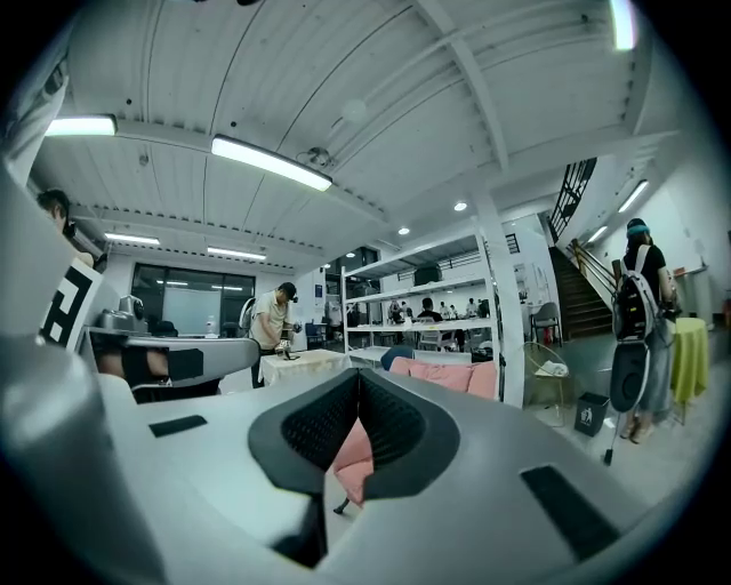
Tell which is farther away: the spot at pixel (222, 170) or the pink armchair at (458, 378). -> The spot at pixel (222, 170).
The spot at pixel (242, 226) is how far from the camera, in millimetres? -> 2691 mm.
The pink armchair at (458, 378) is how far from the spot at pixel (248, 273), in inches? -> 213.0 in.
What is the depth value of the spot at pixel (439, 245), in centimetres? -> 165.0 cm.
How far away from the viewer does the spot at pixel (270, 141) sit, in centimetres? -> 128.1 cm.
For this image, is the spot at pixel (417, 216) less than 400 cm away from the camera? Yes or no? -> Yes.
